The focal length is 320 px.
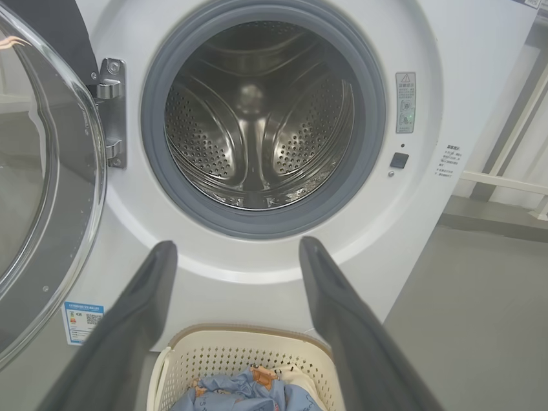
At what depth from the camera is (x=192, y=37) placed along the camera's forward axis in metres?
0.377

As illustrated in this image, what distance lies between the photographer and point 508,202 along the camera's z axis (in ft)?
5.541

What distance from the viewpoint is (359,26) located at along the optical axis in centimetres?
39.9

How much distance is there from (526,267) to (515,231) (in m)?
0.283

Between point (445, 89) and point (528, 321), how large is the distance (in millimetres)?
930

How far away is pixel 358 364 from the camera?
0.066m

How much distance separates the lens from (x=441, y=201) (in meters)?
0.511

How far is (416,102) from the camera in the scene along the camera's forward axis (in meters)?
0.452

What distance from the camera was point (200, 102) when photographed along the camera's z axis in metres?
0.747

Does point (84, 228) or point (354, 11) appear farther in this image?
point (354, 11)

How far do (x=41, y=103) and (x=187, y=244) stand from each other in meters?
0.299

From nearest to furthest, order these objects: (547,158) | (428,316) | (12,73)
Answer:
(12,73)
(428,316)
(547,158)

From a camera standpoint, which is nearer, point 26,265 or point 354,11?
point 26,265

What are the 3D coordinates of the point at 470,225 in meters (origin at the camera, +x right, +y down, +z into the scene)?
(0.900, 0.093, 1.522)

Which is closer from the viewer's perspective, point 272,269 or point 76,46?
point 76,46

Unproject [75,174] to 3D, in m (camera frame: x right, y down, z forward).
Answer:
(-0.182, -0.029, 0.276)

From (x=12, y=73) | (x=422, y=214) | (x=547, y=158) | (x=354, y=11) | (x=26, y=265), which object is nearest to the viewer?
(x=12, y=73)

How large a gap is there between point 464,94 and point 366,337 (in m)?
0.468

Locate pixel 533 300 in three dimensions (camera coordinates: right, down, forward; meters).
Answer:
(0.869, 0.321, 1.103)

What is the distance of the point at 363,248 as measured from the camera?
1.742 ft

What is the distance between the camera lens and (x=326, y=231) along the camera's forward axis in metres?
0.532

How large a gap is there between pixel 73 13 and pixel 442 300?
43.57 inches

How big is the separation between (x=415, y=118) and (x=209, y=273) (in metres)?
0.389
